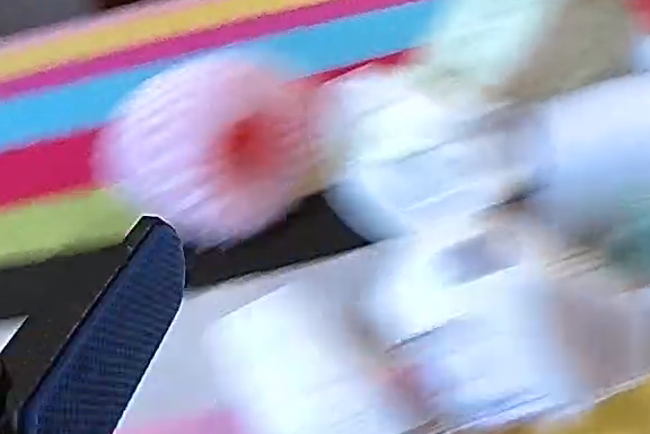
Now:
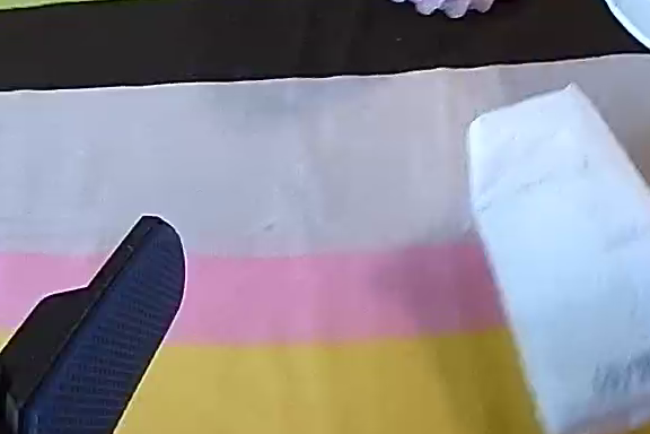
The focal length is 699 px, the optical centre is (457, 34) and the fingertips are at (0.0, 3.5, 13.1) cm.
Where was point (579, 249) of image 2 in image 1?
[292, 396]
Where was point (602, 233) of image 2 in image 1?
[307, 383]
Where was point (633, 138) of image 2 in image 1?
[353, 310]
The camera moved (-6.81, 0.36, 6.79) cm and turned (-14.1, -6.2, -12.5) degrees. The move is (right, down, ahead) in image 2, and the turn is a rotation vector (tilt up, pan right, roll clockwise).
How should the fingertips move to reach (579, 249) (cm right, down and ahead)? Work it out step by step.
Same point in image 1: (292, 396)
Lens distortion: too large to triangulate
Estimated depth ≈ 13.9 cm
Right of the camera ≈ 2.5 cm
Down from the camera ≈ 4.5 cm
From the fingertips = (right, down, depth) - fingertips = (2.5, 4.5, 13.9) - (0.0, 3.5, 13.1) = (2.5, 1.0, 0.8) cm
Between the fingers? maybe
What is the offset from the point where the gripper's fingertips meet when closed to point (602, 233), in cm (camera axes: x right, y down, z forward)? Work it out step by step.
Same point in image 1: (307, 383)
Lens distortion: too large to triangulate
Estimated depth ≈ 14.0 cm
Right of the camera ≈ 3.0 cm
Down from the camera ≈ 4.2 cm
From the fingertips = (right, down, depth) - fingertips = (3.0, 4.2, 14.0) - (0.0, 3.5, 13.1) = (3.0, 0.7, 0.9) cm
Between the fingers? maybe
